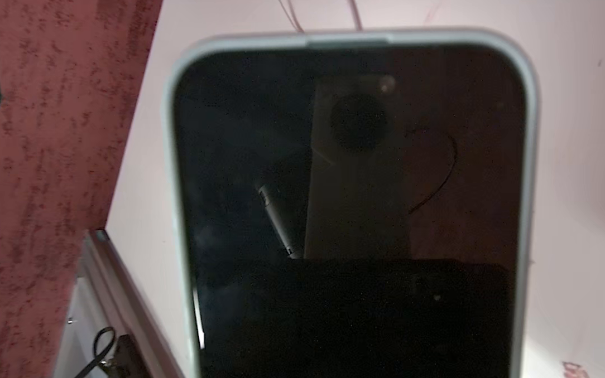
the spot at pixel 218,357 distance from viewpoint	0.082 metres
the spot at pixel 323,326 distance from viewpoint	0.077 metres
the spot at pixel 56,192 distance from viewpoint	0.587 metres
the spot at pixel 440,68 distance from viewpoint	0.068 metres
